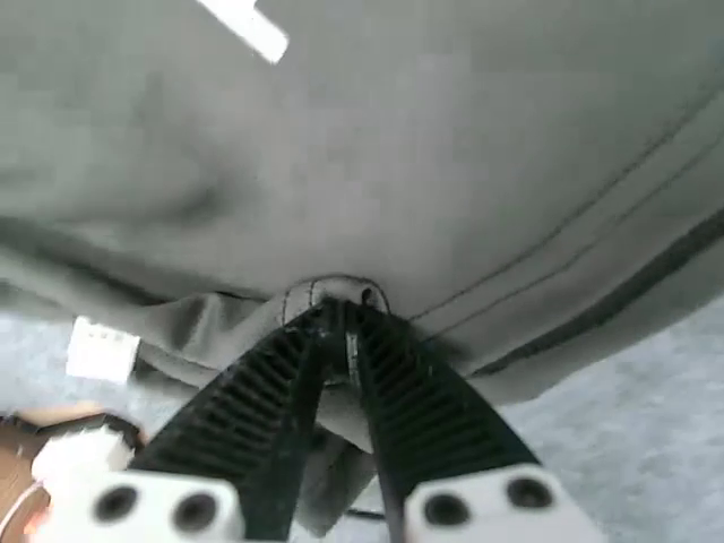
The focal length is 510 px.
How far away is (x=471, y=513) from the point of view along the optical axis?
73 millimetres

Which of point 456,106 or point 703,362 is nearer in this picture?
point 456,106

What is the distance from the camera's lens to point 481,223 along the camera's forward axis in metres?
0.12

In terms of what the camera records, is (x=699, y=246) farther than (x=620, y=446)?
No

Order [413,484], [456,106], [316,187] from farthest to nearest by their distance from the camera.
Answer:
[316,187]
[456,106]
[413,484]

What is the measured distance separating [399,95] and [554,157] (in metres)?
0.03

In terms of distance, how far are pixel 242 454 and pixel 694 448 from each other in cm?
14.5

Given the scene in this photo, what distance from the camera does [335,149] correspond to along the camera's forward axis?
0.385 feet

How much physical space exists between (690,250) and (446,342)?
60 mm

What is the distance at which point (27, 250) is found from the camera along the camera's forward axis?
0.16 meters

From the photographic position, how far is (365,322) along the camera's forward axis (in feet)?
0.40

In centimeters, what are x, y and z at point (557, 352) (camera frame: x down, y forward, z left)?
(2.3, 13.3, -5.2)

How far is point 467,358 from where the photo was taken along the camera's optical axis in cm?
13.7

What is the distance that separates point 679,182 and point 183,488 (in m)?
0.10

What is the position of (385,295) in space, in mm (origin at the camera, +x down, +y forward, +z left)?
(9, 140, -8)

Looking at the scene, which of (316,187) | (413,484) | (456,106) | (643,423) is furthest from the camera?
(643,423)

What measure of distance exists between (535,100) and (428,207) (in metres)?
0.03

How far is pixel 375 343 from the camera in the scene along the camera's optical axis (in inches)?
4.59

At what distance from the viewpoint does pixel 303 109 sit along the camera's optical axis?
114 millimetres

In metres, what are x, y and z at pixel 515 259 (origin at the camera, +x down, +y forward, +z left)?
(-0.001, 0.122, -0.038)

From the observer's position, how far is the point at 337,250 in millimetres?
135

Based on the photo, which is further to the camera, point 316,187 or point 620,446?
point 620,446

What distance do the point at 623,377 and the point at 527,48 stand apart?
9.8 cm
